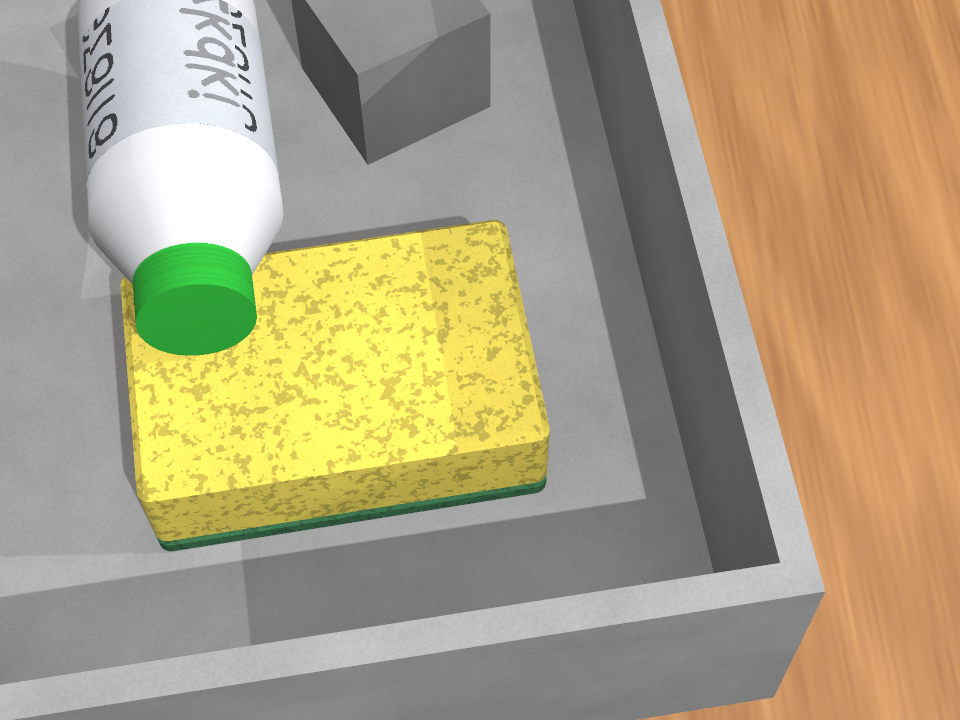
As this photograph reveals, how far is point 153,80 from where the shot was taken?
1.394ft

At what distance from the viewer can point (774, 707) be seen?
421 millimetres

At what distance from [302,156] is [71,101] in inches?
2.98

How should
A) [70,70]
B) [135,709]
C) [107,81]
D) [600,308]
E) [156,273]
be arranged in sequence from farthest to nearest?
[70,70]
[600,308]
[107,81]
[156,273]
[135,709]

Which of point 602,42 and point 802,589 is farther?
point 602,42

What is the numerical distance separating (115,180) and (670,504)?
6.63 inches

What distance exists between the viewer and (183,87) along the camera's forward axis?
424 millimetres

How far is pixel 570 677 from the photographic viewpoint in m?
0.38

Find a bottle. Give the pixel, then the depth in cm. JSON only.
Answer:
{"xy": [180, 162], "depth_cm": 41.0}

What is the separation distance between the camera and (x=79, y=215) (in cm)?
49.2

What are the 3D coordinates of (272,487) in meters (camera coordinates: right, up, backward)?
(-0.052, -0.032, -0.415)

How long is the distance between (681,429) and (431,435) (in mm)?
76

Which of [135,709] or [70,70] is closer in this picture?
[135,709]

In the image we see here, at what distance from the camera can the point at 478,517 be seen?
44.4cm

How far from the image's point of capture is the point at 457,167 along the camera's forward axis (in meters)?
0.50

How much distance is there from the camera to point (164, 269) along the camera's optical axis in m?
0.41

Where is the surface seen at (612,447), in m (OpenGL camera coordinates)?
(0.036, -0.024, -0.454)

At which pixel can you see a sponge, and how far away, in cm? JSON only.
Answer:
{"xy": [345, 393], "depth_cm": 42.3}

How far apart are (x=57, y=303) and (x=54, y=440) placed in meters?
0.04
